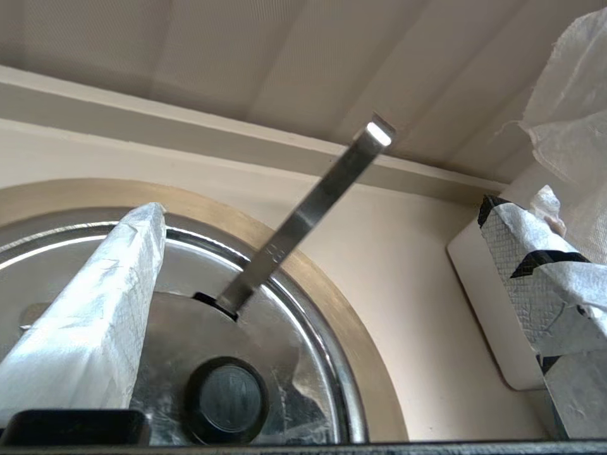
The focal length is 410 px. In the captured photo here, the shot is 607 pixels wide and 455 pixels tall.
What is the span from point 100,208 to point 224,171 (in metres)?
0.105

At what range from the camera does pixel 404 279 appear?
0.352 meters

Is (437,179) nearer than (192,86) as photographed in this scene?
No

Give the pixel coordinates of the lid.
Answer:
(171,341)

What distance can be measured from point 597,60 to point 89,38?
31.6cm

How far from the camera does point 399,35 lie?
0.307 meters

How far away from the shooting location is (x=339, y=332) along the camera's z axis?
0.893 ft

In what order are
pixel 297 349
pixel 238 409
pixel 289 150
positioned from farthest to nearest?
1. pixel 289 150
2. pixel 297 349
3. pixel 238 409

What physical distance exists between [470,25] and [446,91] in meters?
0.059

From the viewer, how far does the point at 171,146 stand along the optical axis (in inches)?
11.80

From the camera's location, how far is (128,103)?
27.4 centimetres

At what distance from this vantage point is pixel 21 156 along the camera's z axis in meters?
0.239

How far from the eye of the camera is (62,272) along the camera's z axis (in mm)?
209

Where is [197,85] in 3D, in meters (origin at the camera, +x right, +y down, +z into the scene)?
(-0.079, -0.106, 0.304)

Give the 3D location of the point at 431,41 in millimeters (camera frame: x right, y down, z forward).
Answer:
(98, -143, 316)

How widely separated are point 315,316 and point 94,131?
0.194m

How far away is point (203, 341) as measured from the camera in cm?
22.1

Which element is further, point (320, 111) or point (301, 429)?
point (320, 111)

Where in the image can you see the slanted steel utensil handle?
(317, 203)
